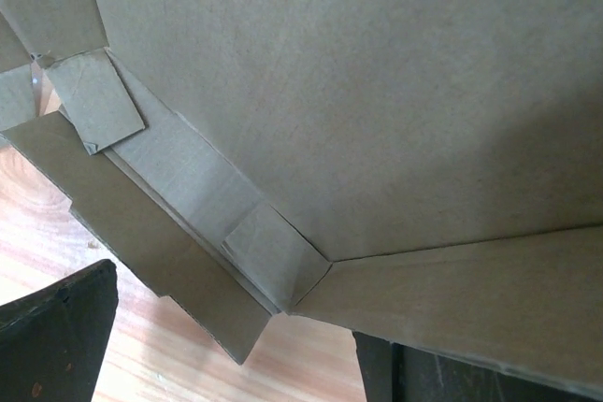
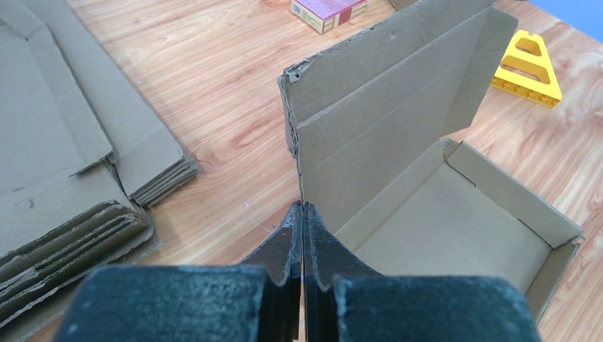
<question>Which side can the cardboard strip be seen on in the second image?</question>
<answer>Right.</answer>
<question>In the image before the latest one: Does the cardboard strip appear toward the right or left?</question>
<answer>Left.</answer>
